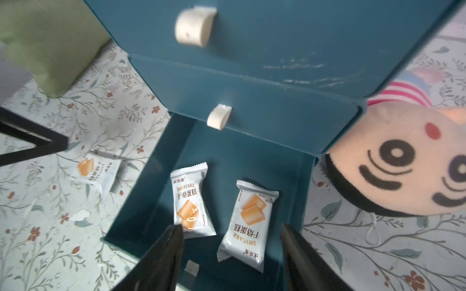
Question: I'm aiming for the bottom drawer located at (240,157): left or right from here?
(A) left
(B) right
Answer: B

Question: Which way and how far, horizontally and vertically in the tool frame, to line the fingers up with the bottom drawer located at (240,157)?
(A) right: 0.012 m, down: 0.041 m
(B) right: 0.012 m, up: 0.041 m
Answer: A

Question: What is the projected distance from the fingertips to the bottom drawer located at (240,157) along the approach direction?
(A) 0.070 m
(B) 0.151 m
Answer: B

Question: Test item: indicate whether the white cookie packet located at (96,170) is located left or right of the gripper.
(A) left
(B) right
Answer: A

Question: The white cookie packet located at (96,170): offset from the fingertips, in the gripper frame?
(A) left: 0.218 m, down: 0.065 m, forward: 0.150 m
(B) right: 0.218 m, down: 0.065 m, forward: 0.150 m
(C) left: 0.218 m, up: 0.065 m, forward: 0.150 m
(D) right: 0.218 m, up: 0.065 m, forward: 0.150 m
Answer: A

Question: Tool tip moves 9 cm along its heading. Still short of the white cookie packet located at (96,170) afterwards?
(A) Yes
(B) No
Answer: A

